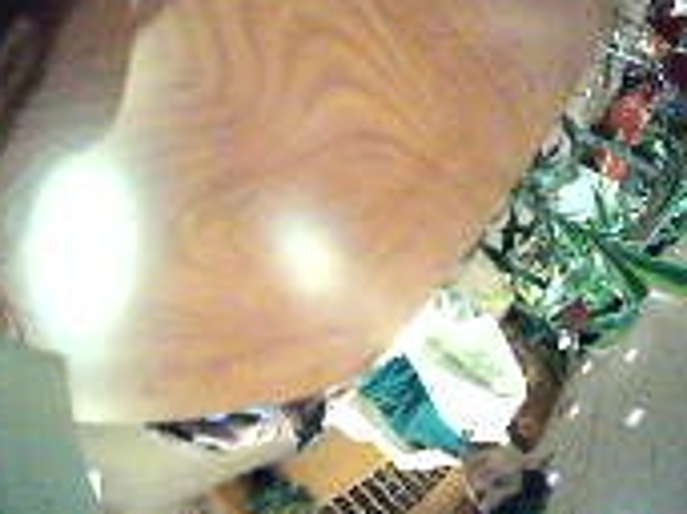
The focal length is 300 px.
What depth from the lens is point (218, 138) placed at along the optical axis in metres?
0.10

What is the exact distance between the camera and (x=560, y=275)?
61.6 cm

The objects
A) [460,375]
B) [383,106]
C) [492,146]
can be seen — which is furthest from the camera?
[460,375]

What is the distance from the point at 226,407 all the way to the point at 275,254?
0.18m

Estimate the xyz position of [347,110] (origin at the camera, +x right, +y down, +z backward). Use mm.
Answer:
(0, -63, -122)

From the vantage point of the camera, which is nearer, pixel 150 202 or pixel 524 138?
pixel 150 202

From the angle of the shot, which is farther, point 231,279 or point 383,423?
point 383,423

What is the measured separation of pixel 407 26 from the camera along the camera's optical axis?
0.10 meters

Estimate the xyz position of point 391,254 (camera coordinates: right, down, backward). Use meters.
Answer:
(0.036, -0.001, -0.233)

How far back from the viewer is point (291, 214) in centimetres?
14.7

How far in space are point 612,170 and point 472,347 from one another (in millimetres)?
4039

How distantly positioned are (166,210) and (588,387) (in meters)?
6.51

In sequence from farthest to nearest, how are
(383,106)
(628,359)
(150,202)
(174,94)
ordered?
(628,359) > (383,106) > (150,202) > (174,94)

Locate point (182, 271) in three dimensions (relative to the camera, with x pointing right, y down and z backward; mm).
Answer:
(-73, 10, -135)

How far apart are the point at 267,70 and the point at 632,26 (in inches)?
163.98

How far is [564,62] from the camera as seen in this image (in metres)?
0.20

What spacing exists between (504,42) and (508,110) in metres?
0.07

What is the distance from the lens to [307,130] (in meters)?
0.12

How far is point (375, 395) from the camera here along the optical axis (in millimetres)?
808

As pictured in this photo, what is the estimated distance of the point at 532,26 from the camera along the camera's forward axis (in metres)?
0.14

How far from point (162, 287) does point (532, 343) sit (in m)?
6.99

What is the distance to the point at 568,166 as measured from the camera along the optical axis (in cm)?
60.5

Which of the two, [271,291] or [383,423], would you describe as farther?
[383,423]
